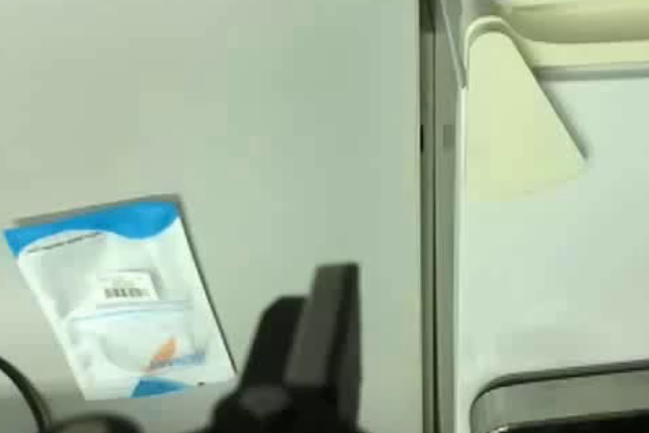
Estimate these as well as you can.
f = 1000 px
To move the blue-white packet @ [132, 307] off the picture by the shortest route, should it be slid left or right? left
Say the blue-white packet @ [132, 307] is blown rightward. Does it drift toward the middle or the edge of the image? the middle
